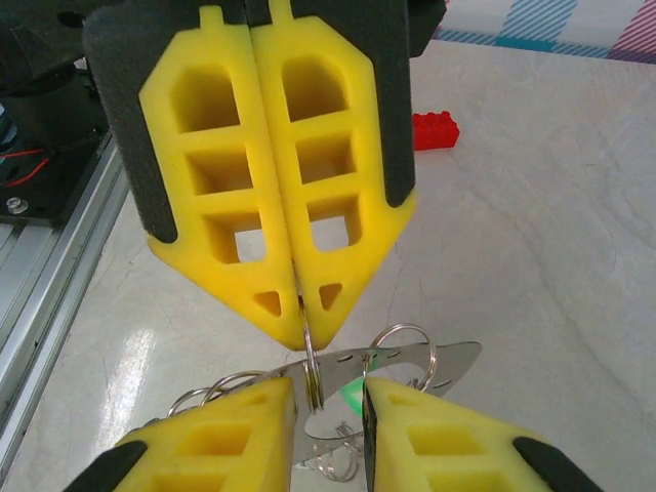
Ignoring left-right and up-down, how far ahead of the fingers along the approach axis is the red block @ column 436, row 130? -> Close to 33.7 centimeters.
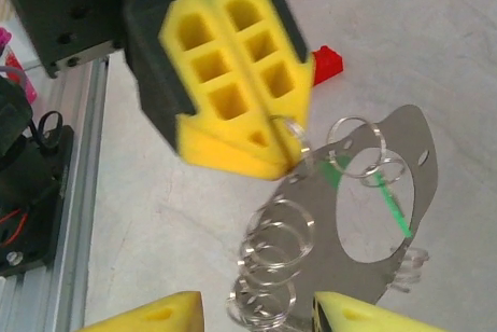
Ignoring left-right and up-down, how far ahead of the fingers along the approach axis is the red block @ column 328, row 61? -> Close to 40.1 centimeters.
